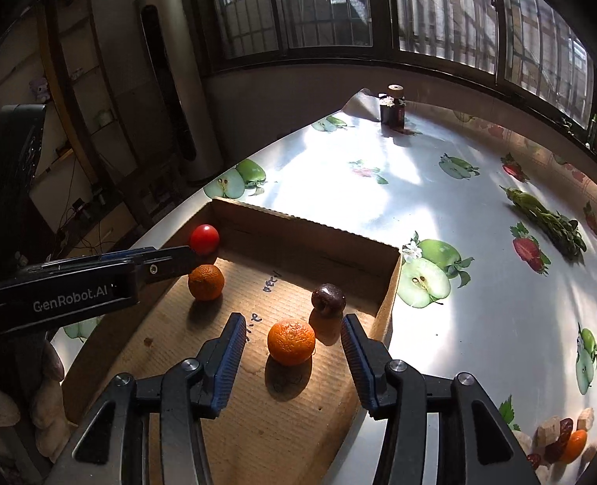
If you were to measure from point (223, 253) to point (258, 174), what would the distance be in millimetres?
143

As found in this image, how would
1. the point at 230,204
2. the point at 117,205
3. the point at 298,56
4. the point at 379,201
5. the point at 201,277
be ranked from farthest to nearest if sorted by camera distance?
1. the point at 117,205
2. the point at 298,56
3. the point at 379,201
4. the point at 230,204
5. the point at 201,277

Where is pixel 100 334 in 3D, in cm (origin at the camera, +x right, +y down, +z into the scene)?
(-18.0, 8.1, 15.1)

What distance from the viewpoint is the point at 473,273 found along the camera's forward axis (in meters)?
0.195

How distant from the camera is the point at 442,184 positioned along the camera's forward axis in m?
0.300

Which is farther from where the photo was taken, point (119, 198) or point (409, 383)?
point (119, 198)

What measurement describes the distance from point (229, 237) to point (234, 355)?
183 mm

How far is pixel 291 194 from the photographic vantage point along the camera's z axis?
308 millimetres

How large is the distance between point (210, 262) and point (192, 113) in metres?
1.694

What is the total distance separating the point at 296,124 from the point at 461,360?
1528 mm

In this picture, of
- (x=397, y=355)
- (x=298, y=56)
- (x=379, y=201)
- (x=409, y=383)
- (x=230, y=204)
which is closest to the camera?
(x=409, y=383)

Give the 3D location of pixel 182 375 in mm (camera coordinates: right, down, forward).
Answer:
(-38, 43, 63)

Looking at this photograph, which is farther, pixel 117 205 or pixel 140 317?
pixel 117 205

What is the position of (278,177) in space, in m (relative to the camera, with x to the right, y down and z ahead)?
(-0.028, -0.095, 0.339)

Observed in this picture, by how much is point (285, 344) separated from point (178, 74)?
71.59 inches

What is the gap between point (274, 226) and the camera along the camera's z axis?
0.748ft

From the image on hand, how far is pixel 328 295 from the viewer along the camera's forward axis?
6.82 inches

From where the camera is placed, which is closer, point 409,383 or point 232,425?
point 409,383

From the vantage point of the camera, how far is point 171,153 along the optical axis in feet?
5.235

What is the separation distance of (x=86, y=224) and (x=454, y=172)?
1822 millimetres

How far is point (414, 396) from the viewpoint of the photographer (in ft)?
0.192

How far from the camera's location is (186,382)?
0.061 metres

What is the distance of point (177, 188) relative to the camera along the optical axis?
1556 mm
